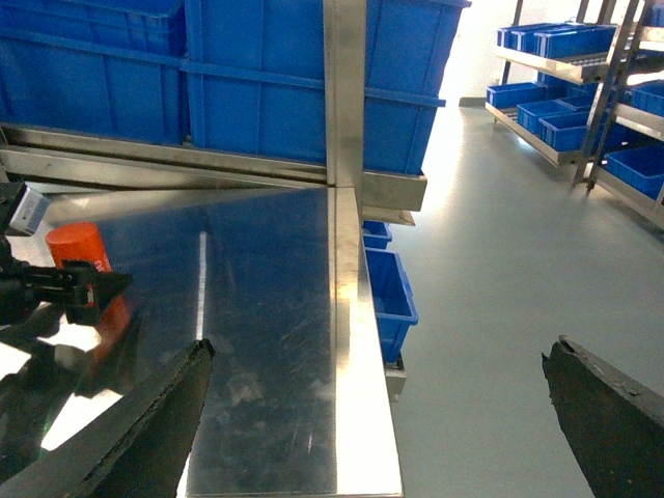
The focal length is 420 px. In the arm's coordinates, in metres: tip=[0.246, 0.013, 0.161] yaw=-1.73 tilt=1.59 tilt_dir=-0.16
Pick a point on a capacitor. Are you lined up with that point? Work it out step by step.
Capacitor: pixel (78, 248)
Spot straight below the gripper: below the image
Offset right in the image ≈ -0.273 m
Offset up in the image ≈ 0.285 m
Image right, in the arm's axes = (cos(yaw), sin(yaw)) = (cos(-1.73), sin(-1.73)) = (-0.159, -0.987)
Image up, in the arm's axes = (-sin(yaw), cos(yaw)) = (0.987, -0.159)
Move = offset right × image right + offset up × image up = -0.273 × (-0.159, -0.987) + 0.285 × (0.987, -0.159) = (0.325, 0.224) m
New position = tip + move = (0.246, 0.013) + (0.325, 0.224) = (0.571, 0.237) m
Length of the move = √(0.325² + 0.224²) = 0.395 m
Lined up (within 0.02 m)? 0.395 ≥ 0.02, so no
